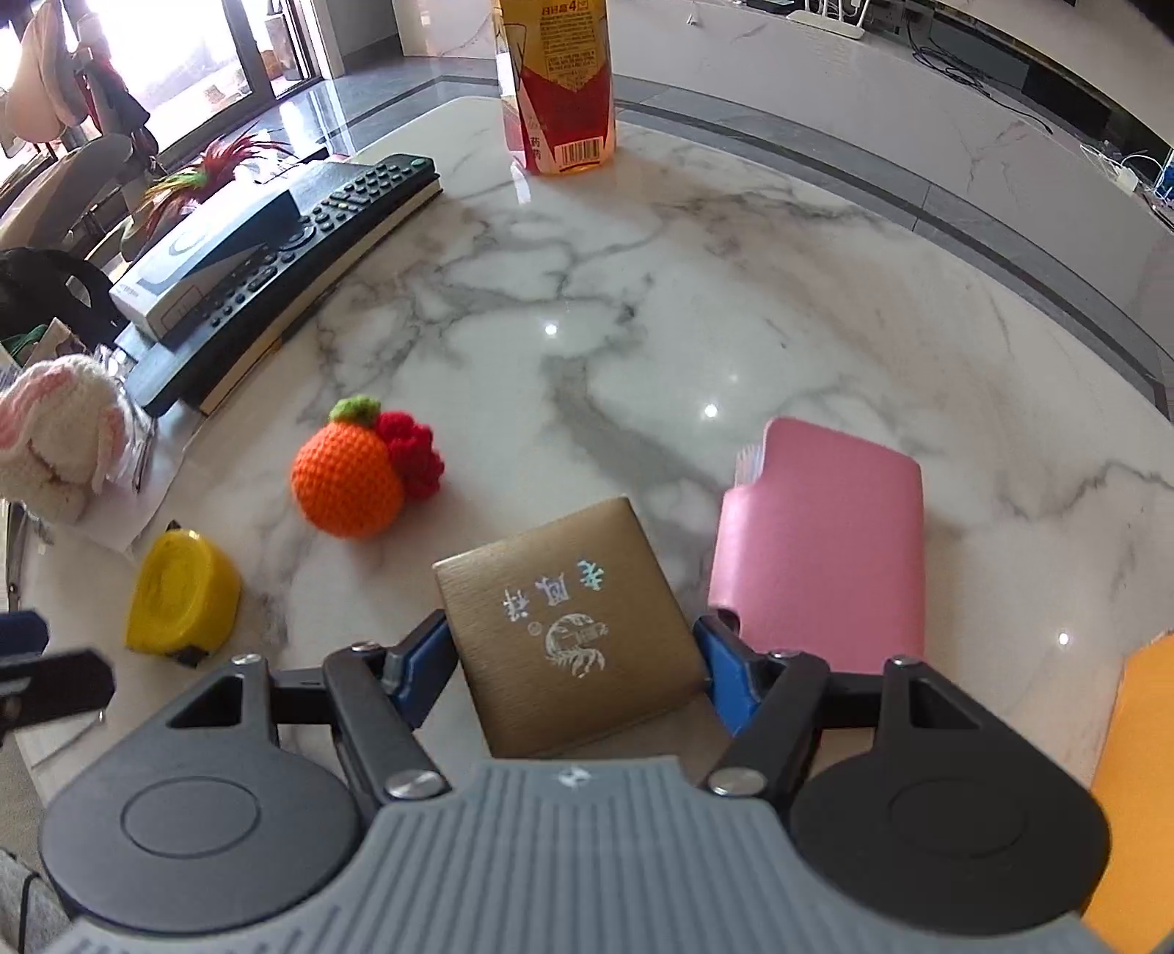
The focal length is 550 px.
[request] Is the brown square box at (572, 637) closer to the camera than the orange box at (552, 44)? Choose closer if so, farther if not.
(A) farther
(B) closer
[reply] (B)
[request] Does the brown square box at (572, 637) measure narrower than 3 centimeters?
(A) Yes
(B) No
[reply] (B)
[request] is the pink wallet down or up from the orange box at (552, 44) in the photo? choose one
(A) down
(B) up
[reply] (A)
